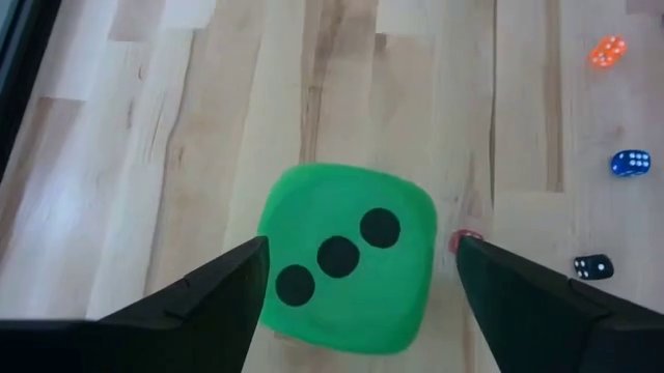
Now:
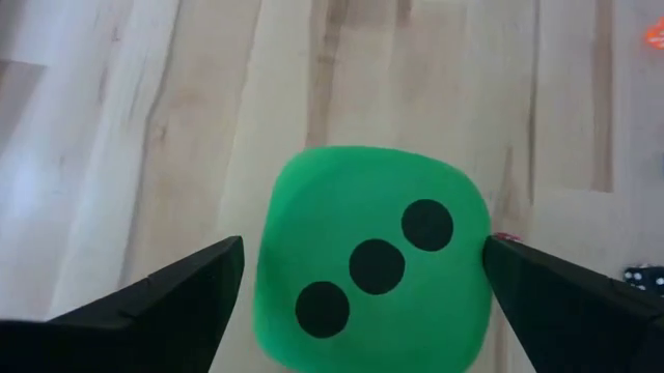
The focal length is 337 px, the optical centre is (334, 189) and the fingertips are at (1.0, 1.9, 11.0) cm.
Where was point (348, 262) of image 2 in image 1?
[316, 252]
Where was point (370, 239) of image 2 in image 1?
[335, 236]
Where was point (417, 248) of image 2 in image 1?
[370, 244]
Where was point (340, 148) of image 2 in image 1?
[320, 166]
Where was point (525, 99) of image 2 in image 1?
[486, 117]
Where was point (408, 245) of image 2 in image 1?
[363, 241]
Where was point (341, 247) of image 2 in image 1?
[312, 241]
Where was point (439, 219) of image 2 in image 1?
[389, 222]
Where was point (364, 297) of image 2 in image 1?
[326, 279]
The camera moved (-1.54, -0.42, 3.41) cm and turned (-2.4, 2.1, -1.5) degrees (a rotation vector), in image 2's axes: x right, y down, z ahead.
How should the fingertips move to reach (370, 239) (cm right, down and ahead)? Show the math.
Match in image 1: (335, 236)
Lens distortion: small
With the camera's turn undone = (335, 236) rotated by (2.4, -2.1, 1.5) degrees = (322, 222)
Disparity in x = 322 - 370 = -48 px
Pixels from centre = 322 - 334 = -12 px
Depth = (focal length * move right - pixels from centre * move ahead) / disparity = (337 * (-1.54) - (-12) * 3.41) / (-48) = (-518.98 - (-40.92)) / (-48) = -478.06 / (-48) = 10.0 cm
Right of the camera = (x - centre x) * depth / focal length = (370 - 334) * 10.0 / 337 = 1.1 cm
Down from the camera = (y - centre y) * depth / focal length = (239 - 189) * 10.0 / 337 = 1.5 cm
Offset = (right, down, depth) - fingertips = (1.1, 1.5, 10.0) - (1.0, 1.9, 11.0) = (0.1, -0.4, -1.0) cm
Between the fingers? yes
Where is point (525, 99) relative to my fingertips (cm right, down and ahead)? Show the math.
Match in image 1: (486, 117)
Lens distortion: small
With the camera's turn undone = (486, 117) rotated by (2.4, -2.1, 1.5) degrees = (475, 107)
Disparity in x = 475 - 525 = -50 px
Pixels from centre = 475 - 334 = 141 px
Depth = (focal length * move right - pixels from centre * move ahead) / disparity = (337 * (-1.54) - 141 * 3.41) / (-50) = (-518.98 - 480.81) / (-50) = -999.79 / (-50) = 20.0 cm
Right of the camera = (x - centre x) * depth / focal length = (525 - 334) * 20.0 / 337 = 11.3 cm
Down from the camera = (y - centre y) * depth / focal length = (99 - 189) * 20.0 / 337 = -5.3 cm
Offset = (right, down, depth) - fingertips = (11.3, -5.3, 20.0) - (1.0, 1.9, 11.0) = (10.3, -7.2, 9.0) cm
Between the fingers? no
